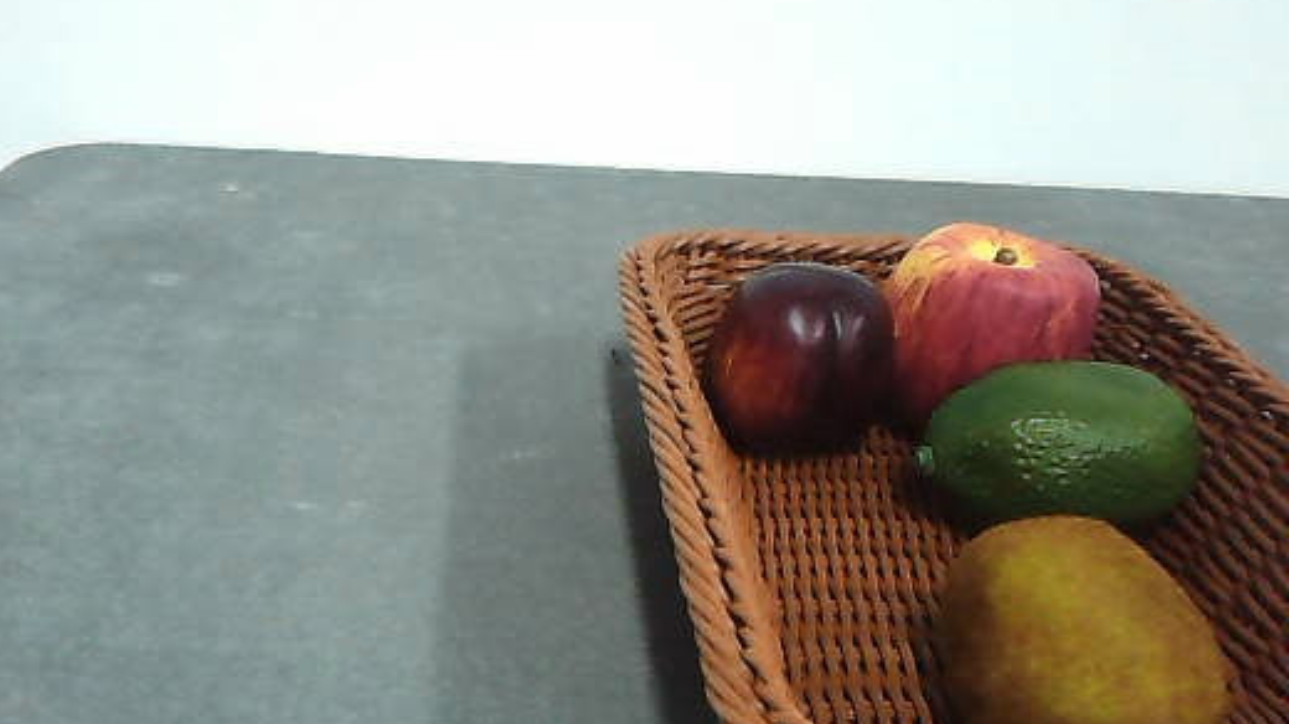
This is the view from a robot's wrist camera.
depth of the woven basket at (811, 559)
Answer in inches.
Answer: The woven basket at (811, 559) sits 13.5 in from the camera.
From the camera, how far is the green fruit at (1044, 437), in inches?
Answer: The distance between the lens and the green fruit at (1044, 437) is 12.9 in.
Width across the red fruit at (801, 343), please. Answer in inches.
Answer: The real width of the red fruit at (801, 343) is roughly 2.4 in.
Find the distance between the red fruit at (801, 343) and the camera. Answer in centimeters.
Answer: The camera sees the red fruit at (801, 343) at a depth of 36.5 cm.
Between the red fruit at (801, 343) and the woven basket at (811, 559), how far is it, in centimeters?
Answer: The straight-line distance between the woven basket at (811, 559) and the red fruit at (801, 343) is 7.2 cm.
